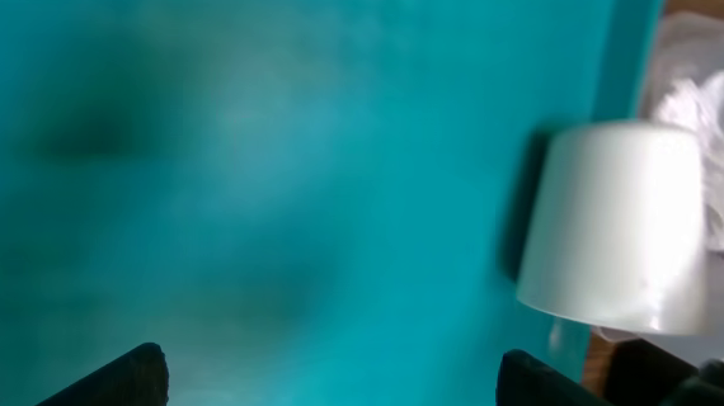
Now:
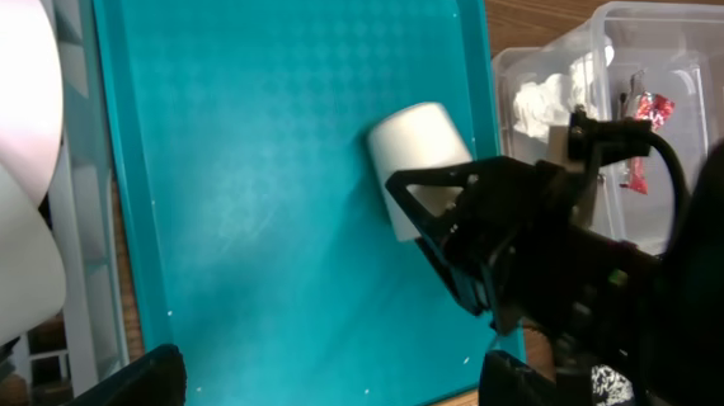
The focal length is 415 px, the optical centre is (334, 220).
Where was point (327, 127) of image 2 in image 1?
[350, 91]
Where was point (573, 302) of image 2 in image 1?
moved
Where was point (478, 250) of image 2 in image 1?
moved
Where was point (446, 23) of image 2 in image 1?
out of view
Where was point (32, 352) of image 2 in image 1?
out of view
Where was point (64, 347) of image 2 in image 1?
out of view
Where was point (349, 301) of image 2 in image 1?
[325, 389]
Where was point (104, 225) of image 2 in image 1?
out of view
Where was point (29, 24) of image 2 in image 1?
out of view
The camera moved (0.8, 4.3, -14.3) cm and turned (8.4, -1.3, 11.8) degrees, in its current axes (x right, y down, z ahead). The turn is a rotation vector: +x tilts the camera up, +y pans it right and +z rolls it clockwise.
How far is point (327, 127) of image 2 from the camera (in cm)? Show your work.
In image 1: (350, 91)
Lens distortion: small
Without the rotation = (350, 91) rotated by (-8.4, 1.3, -11.8) degrees = (339, 153)
Shift in y = 153 - 127 = 26 px
Pixels from centre = 153 - 220 = -67 px
Depth = (focal length * move down - pixels from centre * move ahead) / shift = (415 * 4.3 - (-67) * (-14.3)) / 26 = (1784.5 - 958.1) / 26 = 826.4 / 26 = 31.8 cm
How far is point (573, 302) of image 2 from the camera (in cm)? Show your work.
In image 1: it moved, so can't triangulate
Depth by eye ≈ 18.9 cm
